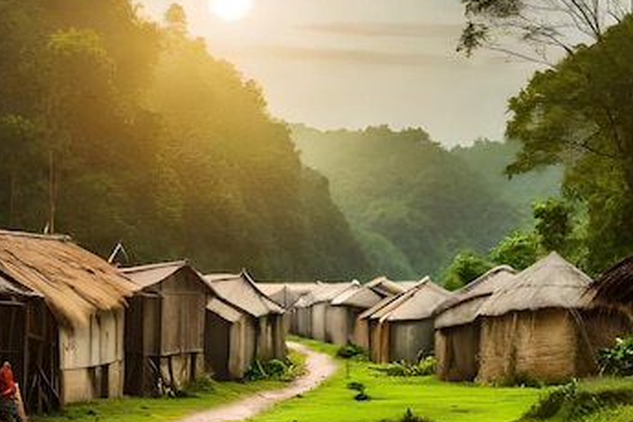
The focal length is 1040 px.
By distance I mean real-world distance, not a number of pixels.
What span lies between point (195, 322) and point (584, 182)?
19288 mm

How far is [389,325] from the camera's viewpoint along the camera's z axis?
45.8m

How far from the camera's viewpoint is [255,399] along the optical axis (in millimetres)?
28950

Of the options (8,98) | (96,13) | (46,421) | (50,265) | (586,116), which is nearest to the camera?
(46,421)

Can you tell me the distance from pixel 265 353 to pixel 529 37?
15.2 meters

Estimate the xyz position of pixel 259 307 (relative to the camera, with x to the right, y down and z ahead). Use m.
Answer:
(-2.12, 3.59, 38.68)

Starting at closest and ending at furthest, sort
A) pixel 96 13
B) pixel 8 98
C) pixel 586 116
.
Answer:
pixel 586 116
pixel 8 98
pixel 96 13

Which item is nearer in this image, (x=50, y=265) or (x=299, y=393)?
(x=50, y=265)

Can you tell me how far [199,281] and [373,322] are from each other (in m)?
19.9

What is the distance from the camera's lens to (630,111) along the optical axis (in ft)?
117

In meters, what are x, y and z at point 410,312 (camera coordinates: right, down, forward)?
(4.05, 4.42, 45.23)

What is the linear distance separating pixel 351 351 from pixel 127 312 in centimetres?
2526

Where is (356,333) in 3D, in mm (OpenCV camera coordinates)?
(2182, 6617, 56392)

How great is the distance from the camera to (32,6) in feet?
239

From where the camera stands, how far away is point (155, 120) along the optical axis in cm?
7269

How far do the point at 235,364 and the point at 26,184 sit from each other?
33262mm

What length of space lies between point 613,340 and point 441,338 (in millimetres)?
7070

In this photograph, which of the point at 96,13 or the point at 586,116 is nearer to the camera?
the point at 586,116

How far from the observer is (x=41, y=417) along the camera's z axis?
2166 centimetres

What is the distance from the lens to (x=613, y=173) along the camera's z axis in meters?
40.6

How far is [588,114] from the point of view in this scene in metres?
37.9

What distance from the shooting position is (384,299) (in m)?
55.8

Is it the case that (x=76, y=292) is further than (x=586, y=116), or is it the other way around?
(x=586, y=116)
